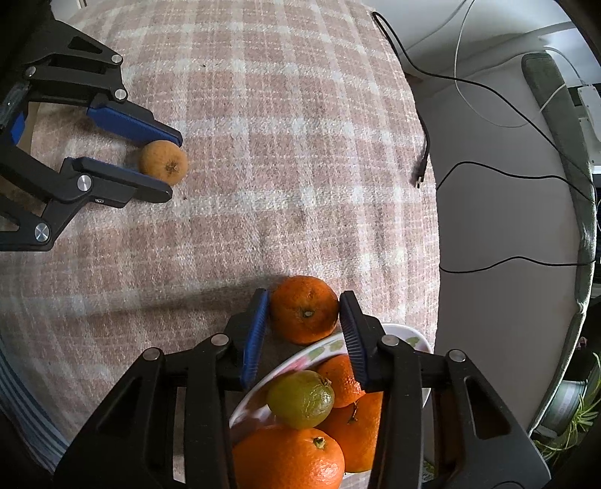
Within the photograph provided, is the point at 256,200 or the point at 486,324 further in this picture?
the point at 486,324

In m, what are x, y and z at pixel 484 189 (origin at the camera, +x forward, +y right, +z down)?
(0.328, 0.344, -0.091)

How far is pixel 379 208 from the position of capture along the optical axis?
16.5cm

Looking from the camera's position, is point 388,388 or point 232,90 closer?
point 388,388

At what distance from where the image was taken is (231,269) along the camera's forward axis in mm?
128

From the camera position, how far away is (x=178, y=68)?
0.107 m

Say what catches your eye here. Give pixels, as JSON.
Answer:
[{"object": "bowl", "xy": [407, 336]}]

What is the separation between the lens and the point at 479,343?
1.178 feet

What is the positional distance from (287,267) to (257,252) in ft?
0.066

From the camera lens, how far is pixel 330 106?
5.84 inches

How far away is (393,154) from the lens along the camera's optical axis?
0.171 meters

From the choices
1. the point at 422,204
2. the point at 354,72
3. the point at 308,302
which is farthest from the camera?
the point at 422,204

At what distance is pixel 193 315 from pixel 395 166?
181 millimetres

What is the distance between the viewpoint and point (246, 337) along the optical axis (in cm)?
8.0

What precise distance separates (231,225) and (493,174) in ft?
1.447

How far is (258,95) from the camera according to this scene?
130mm

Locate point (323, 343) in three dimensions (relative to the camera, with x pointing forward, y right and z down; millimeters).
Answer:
(112, 11, 55)

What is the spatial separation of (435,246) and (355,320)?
0.487ft
